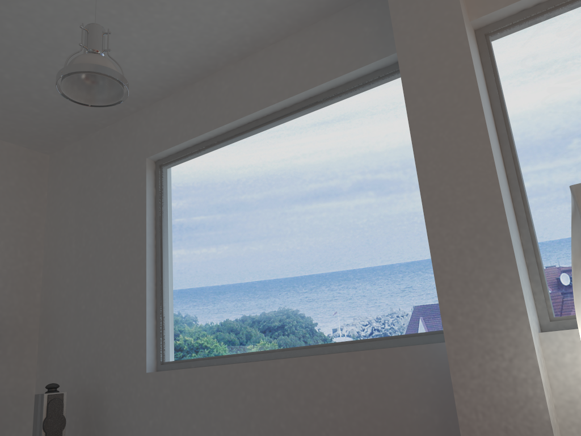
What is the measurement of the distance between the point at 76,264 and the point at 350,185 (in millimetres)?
2793

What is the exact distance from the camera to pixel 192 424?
11.6 ft

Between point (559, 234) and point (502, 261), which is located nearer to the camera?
point (502, 261)

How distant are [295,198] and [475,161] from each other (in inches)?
53.5

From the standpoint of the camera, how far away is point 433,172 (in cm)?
270

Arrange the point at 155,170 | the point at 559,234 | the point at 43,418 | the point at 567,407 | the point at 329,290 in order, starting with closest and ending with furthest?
the point at 567,407 < the point at 559,234 < the point at 329,290 < the point at 43,418 < the point at 155,170

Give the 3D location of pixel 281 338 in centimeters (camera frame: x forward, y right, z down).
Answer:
(342, -6, 81)

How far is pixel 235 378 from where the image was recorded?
3.40 meters

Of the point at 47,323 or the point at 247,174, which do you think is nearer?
the point at 247,174

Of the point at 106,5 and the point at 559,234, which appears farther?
the point at 106,5

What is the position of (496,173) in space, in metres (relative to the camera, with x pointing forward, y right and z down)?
(2.52, 1.03, -0.22)

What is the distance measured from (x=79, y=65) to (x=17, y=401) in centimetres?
333

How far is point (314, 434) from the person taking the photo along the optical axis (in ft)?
9.86

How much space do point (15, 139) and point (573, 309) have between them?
16.1 feet

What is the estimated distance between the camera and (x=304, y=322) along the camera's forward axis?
3342 millimetres

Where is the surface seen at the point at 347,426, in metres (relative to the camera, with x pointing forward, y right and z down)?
(2.90, 0.33, 1.20)

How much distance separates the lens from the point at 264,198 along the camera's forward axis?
12.3 ft

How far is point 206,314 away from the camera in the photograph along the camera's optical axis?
3.83 m

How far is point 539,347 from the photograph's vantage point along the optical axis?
2.39 metres

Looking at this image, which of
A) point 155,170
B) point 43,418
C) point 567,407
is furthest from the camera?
point 155,170

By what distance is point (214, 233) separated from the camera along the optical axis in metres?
3.95

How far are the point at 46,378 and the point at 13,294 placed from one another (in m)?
0.83

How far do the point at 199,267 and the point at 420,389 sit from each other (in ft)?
6.47
